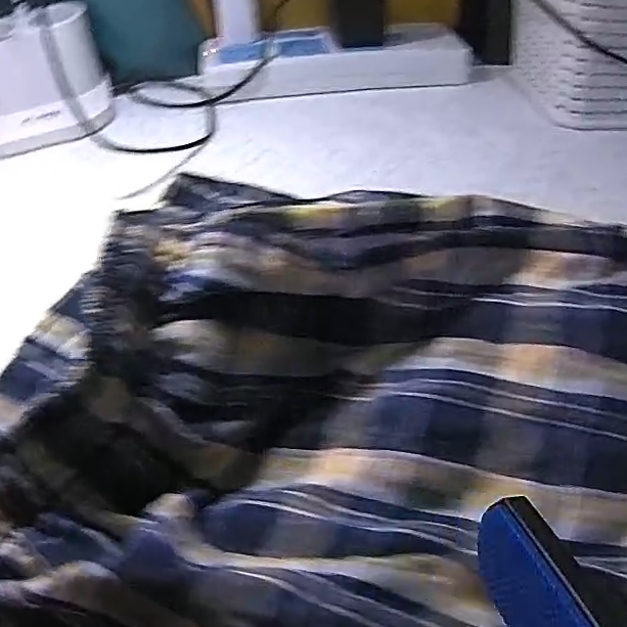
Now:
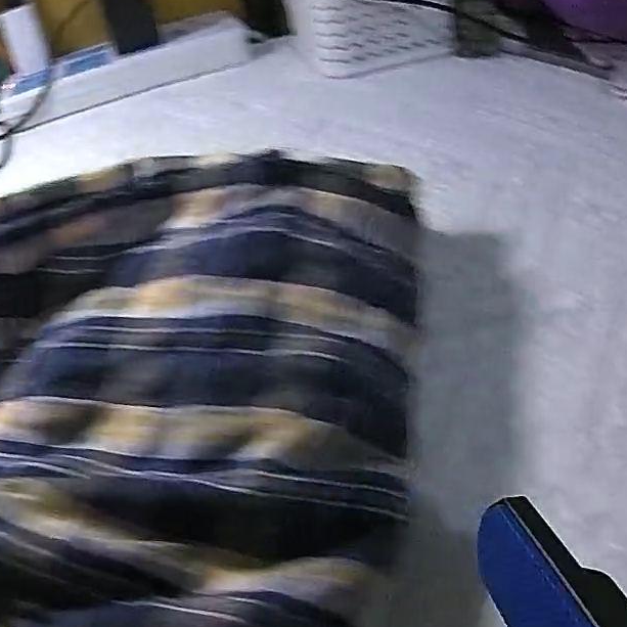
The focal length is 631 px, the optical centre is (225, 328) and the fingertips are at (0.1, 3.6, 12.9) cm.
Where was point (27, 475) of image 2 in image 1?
[425, 549]
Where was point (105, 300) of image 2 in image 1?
[465, 351]
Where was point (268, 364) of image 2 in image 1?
out of view
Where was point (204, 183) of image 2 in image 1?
[556, 244]
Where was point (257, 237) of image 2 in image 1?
[615, 317]
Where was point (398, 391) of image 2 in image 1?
out of view
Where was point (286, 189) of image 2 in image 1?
out of view
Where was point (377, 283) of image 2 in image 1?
out of view
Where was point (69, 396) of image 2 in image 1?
[442, 457]
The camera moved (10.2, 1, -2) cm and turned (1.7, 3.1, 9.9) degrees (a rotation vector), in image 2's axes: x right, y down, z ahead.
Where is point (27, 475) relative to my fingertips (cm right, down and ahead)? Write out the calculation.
Same point in image 1: (425, 549)
Lens distortion: large, but it has little effect on this depth
Without the rotation = (425, 549) rotated by (-1.7, -3.1, -9.9) degrees = (426, 531)
Disparity in x = 426 - 27 = 399 px
Pixels from centre = 426 - 225 = 201 px
Depth = (focal length * move right - pixels from centre * move ahead) / disparity = (631 * 10.2 - 201 * (-2)) / 399 = (6436.2 - (-402)) / 399 = 6838.2 / 399 = 17.1 cm
Right of the camera: about -5.7 cm
Down from the camera: about 4.2 cm
Offset = (right, down, depth) - fingertips = (-5.7, 4.2, 17.1) - (0.1, 3.6, 12.9) = (-5.8, 0.6, 4.2) cm
Between the fingers? no
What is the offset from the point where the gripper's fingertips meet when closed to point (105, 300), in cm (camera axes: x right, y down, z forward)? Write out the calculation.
Same point in image 1: (465, 351)
Lens distortion: small
Without the rotation = (465, 351) rotated by (-1.7, -3.1, -9.9) degrees = (429, 331)
Disparity in x = 429 - 105 = 324 px
Pixels from centre = 429 - 225 = 204 px
Depth = (focal length * move right - pixels from centre * move ahead) / disparity = (631 * 10.2 - 204 * (-2)) / 324 = (6436.2 - (-408)) / 324 = 6844.2 / 324 = 21.1 cm
Right of the camera = (x - centre x) * depth / focal length = (105 - 225) * 21.1 / 631 = -4.0 cm
Down from the camera = (y - centre y) * depth / focal length = (300 - 328) * 21.1 / 631 = -0.9 cm
Offset = (right, down, depth) - fingertips = (-4.0, -0.9, 21.1) - (0.1, 3.6, 12.9) = (-4.1, -4.5, 8.2) cm
Between the fingers? no
